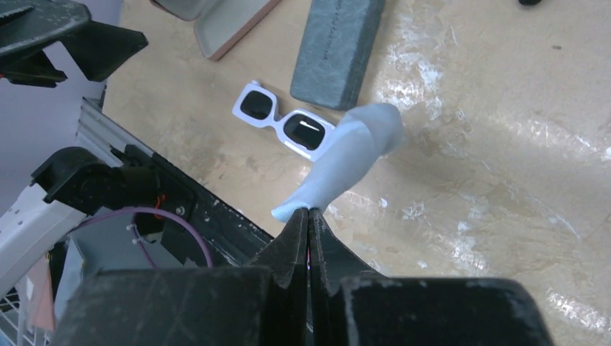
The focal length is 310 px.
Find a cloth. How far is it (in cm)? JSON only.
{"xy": [367, 135], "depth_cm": 21.4}
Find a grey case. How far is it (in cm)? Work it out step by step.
Position in the image: (338, 39)
Edges: (301, 39), (368, 57)
Size in pixels = √((368 - 301)² + (57 - 39)²) = 69 px
Real size ≈ 7.2 cm
Depth = focal length · real size / size in pixels = 310 · 7.2 / 69 = 32.3 cm
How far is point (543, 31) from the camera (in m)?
0.249
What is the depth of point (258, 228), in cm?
41.2
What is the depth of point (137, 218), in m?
0.539
